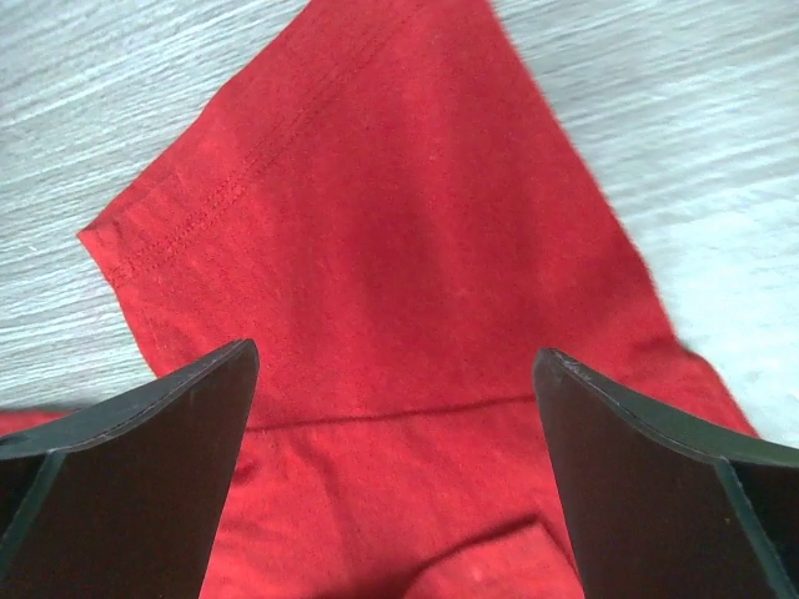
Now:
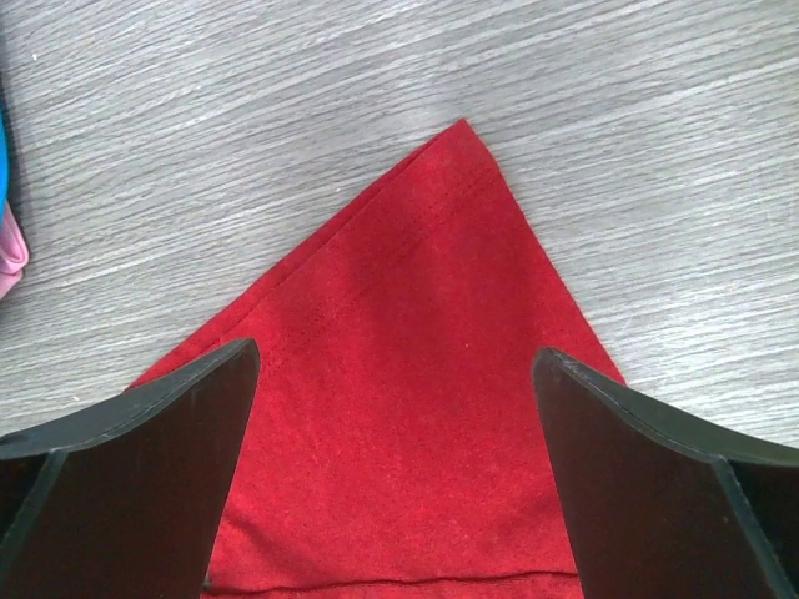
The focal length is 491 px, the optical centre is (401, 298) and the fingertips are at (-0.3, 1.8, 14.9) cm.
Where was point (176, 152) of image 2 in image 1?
out of view
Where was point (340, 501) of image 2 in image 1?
[306, 337]
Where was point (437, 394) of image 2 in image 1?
[404, 214]
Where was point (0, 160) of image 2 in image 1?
out of view
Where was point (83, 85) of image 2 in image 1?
out of view
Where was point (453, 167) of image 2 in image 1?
out of view
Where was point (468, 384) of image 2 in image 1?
[435, 200]
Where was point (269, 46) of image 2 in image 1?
out of view
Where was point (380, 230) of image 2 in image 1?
[338, 32]
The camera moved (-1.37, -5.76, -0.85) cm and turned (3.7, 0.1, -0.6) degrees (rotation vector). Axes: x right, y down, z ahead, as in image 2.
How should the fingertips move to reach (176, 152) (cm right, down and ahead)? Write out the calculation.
In image 1: out of view, so can't triangulate
Estimated depth: about 20.3 cm
Right of the camera = (x - centre x) * depth / focal length = (176 - 401) * 20.3 / 491 = -9.3 cm
Down from the camera = (y - centre y) * depth / focal length = (152 - 298) * 20.3 / 491 = -6.0 cm
From the fingertips = (right, down, depth) - fingertips = (-9.3, -6.0, 20.3) - (-0.3, 1.8, 14.9) = (-9.0, -7.8, 5.4) cm
If I closed now, would that point be between the fingertips? no
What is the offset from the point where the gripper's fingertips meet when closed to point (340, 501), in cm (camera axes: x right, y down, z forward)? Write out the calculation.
In image 1: (306, 337)
Lens distortion: small
With the camera's turn undone = (306, 337) rotated by (-3.7, -0.1, 0.6) degrees = (304, 368)
Disparity in y = 368 - 501 = -133 px
Pixels from centre = 368 - 298 = 70 px
Depth = (focal length * move down - pixels from centre * move ahead) / disparity = (491 * (-5.76) - 70 * (-0.85)) / (-133) = (-2828.16 - (-59.5)) / (-133) = -2768.66 / (-133) = 20.8 cm
Right of the camera = (x - centre x) * depth / focal length = (340 - 401) * 20.8 / 491 = -2.6 cm
Down from the camera = (y - centre y) * depth / focal length = (501 - 298) * 20.8 / 491 = 8.6 cm
From the fingertips = (right, down, depth) - fingertips = (-2.6, 8.6, 20.8) - (-0.3, 1.8, 14.9) = (-2.3, 6.8, 5.9) cm
If I closed now, would that point be between the fingertips? no
